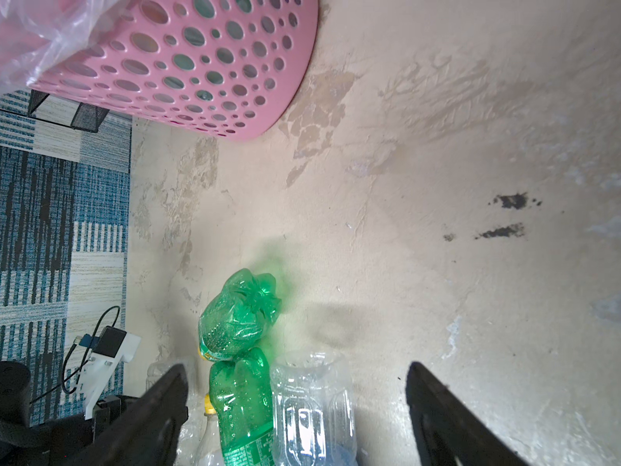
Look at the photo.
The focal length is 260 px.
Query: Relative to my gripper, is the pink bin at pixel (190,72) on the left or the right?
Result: left
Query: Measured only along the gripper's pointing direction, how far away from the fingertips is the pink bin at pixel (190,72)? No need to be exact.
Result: 7 in
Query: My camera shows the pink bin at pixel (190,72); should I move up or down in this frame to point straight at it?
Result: up
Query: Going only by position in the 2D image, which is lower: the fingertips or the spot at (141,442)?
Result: the spot at (141,442)
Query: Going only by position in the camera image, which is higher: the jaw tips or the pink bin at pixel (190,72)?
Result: the pink bin at pixel (190,72)
